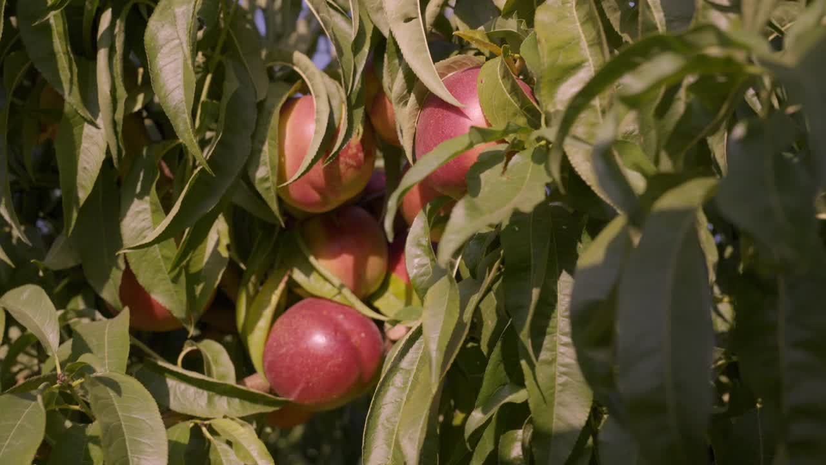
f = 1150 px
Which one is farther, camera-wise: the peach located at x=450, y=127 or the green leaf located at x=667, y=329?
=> the peach
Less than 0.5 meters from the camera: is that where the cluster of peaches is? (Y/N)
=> N
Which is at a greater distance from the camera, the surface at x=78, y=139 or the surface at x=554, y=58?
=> the surface at x=78, y=139
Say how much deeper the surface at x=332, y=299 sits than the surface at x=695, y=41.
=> approx. 0.351 meters
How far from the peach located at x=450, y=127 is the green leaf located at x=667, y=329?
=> approx. 0.251 meters
